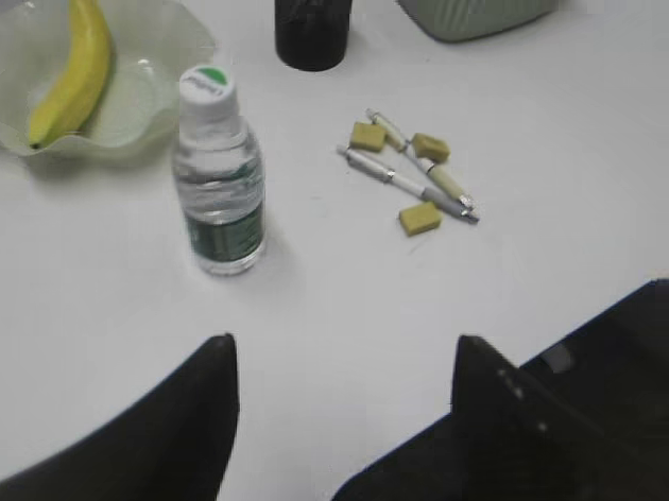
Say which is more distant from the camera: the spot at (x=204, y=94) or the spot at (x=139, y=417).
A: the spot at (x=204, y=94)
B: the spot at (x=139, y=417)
A: the spot at (x=204, y=94)
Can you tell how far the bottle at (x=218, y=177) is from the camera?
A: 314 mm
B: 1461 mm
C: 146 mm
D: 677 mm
A: 314 mm
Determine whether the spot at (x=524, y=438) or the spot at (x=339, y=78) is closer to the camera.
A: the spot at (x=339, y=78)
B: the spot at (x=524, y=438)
B: the spot at (x=524, y=438)
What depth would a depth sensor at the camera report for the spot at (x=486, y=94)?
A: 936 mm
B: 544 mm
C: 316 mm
B: 544 mm
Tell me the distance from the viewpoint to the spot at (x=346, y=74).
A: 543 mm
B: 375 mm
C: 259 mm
A: 543 mm
